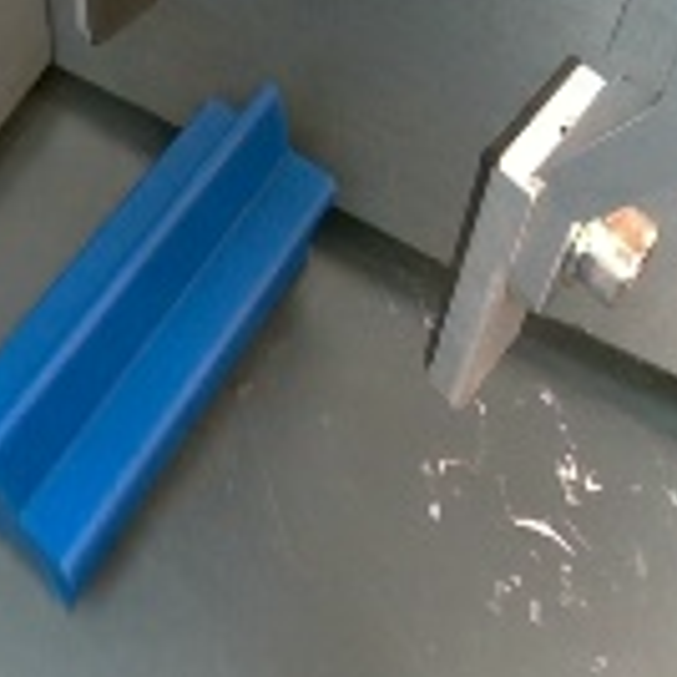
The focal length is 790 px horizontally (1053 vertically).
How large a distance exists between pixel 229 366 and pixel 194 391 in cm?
3.3

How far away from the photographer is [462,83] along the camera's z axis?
0.705 feet

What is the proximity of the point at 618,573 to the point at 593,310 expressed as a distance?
1.93 inches

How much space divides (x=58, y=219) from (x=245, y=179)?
0.068 m

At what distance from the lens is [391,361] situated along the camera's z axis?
217 mm

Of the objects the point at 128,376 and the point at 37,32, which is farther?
the point at 37,32

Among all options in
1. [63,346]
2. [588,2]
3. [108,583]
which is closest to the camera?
[63,346]

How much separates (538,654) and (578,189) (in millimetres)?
103

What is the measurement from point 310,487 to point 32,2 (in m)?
0.146

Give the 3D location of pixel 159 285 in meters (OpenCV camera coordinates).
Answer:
(-0.041, -0.009, 0.178)

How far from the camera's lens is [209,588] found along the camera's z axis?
7.22 inches

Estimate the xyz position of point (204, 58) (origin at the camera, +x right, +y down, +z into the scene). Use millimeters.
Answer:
(-40, -63, 232)

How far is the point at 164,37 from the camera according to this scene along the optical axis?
0.234 meters

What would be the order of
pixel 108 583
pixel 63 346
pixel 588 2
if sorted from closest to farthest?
pixel 63 346 → pixel 108 583 → pixel 588 2

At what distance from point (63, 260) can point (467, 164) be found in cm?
11.5

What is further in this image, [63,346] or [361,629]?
[361,629]

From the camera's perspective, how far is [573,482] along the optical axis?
8.12 inches

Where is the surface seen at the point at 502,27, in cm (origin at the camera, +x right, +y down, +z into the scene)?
(4.2, -6.1, 21.2)

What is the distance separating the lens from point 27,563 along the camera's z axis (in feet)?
0.592

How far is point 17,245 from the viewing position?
0.222 metres

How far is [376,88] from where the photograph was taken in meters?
0.220

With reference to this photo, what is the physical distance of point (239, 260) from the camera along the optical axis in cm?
19.1
